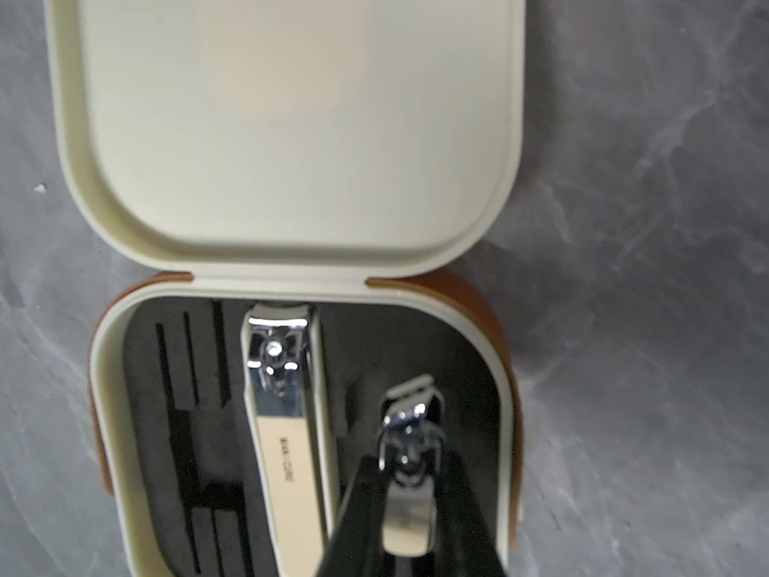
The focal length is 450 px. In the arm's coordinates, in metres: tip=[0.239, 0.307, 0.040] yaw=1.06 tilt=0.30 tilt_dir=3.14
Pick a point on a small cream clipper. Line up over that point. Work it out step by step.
Small cream clipper: pixel (408, 506)
Where the gripper would land: (388, 484)
Offset right in the picture ≈ 0.005 m
Offset up in the picture ≈ 0.003 m
Picture right, in the arm's axes = (cos(yaw), sin(yaw)) = (cos(1.06), sin(1.06)) = (0.489, 0.872)
Picture up, in the arm's axes = (-sin(yaw), cos(yaw)) = (-0.872, 0.489)
Move = offset right × picture right + offset up × picture up = 0.005 × (0.489, 0.872) + 0.003 × (-0.872, 0.489) = (0.000, 0.006) m
New position = tip + move = (0.239, 0.307) + (0.000, 0.006) = (0.239, 0.313) m
Distance to move = √(0.000² + 0.006²) = 0.006 m
Lined up before moving (within 0.02 m)? 0.006 < 0.02, so yes
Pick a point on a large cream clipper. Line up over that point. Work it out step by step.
Large cream clipper: pixel (291, 460)
Where the gripper would land: (388, 484)
Offset right in the picture ≈ -0.027 m
Offset up in the picture ≈ -0.008 m (measured parallel to the ground, though from here the point appears above the landing spot)
Picture right, in the arm's axes = (cos(yaw), sin(yaw)) = (cos(1.06), sin(1.06)) = (0.489, 0.872)
Picture up, in the arm's axes = (-sin(yaw), cos(yaw)) = (-0.872, 0.489)
Move = offset right × picture right + offset up × picture up = -0.027 × (0.489, 0.872) + (-0.008) × (-0.872, 0.489) = (-0.006, -0.027) m
New position = tip + move = (0.239, 0.307) + (-0.006, -0.027) = (0.233, 0.280) m
Distance to move = √((-0.006)² + (-0.027)²) = 0.028 m
Lined up before moving (within 0.02 m)? 0.028 ≥ 0.02, so no
